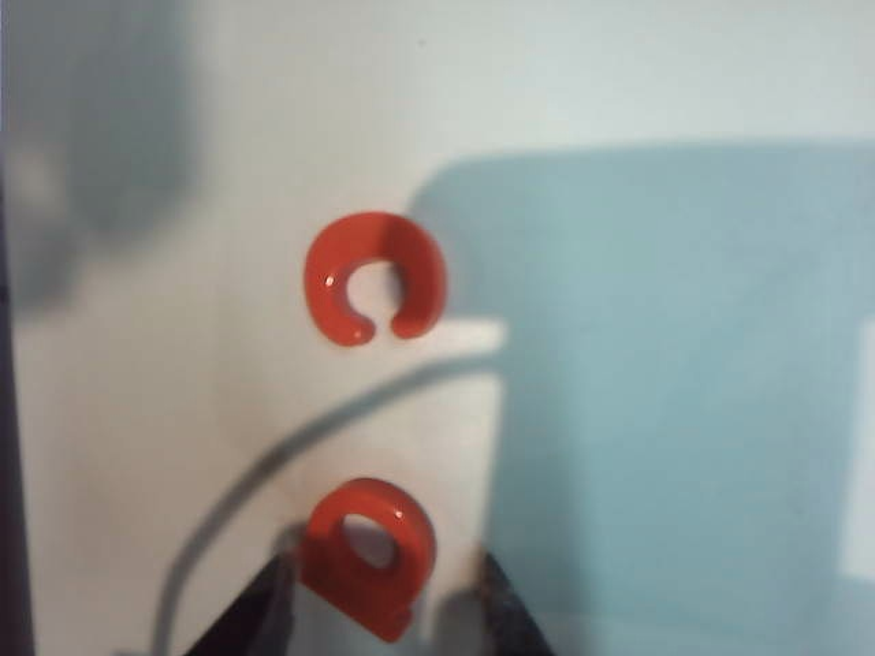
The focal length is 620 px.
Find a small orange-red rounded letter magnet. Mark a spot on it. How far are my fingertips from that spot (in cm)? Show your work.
Where the fingertips would meet: at (387, 568), depth: about 9.6 cm
Small orange-red rounded letter magnet: at (378, 595), depth: about 10.3 cm
Ahead = object depth - fingertip depth = 10.3 - 9.6 = 0.7 cm
Right of the fingertips: about -0.2 cm
Down from the fingertips: about 0.7 cm
Distance = sqrt(ahead^2 + right^2 + down^2) = sqrt(0.7^2 + (-0.2)^2 + 0.7^2) = 1.0 cm
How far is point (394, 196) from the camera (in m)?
0.10
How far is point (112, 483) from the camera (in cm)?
11.8
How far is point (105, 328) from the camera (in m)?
0.12
